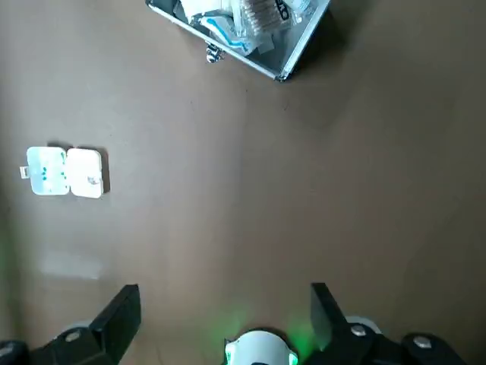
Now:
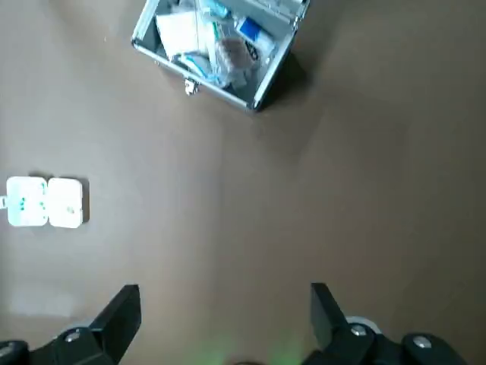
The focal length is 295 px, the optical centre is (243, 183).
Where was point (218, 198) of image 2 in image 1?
[240, 172]
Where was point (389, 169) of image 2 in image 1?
[429, 148]
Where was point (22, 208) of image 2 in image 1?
[44, 178]
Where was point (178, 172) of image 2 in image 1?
[198, 145]
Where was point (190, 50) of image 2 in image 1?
[212, 9]
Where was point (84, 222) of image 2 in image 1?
[105, 192]
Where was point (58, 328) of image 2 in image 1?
[87, 289]
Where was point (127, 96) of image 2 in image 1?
[142, 60]
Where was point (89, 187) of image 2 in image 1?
[108, 158]
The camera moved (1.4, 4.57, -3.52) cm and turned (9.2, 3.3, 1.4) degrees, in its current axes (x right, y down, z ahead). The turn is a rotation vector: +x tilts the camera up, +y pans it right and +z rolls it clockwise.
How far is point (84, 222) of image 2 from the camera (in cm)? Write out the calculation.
In image 1: (105, 192)
Lens distortion: small
Corrected for the turn = (105, 192) rotated by (-9.2, -3.3, -1.4) degrees = (82, 245)
Shift in y = 245 - 222 = 23 px
Pixels from centre = 245 - 183 = 62 px
Depth = (focal length · move down - pixels from centre · move ahead) / shift = (295 · 4.57 - 62 · (-3.52)) / 23 = (1348.15 - (-218.24)) / 23 = 1566.39 / 23 = 68.1 cm
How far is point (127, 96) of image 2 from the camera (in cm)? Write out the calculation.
In image 1: (142, 60)
Lens distortion: small
Corrected for the turn = (142, 60) rotated by (-9.2, -3.3, -1.4) degrees = (126, 113)
Shift in y = 113 - 96 = 17 px
Pixels from centre = 113 - 183 = -70 px
Depth = (focal length · move down - pixels from centre · move ahead) / shift = (295 · 4.57 - (-70) · (-3.52)) / 17 = (1348.15 - 246.4) / 17 = 1101.75 / 17 = 64.8 cm
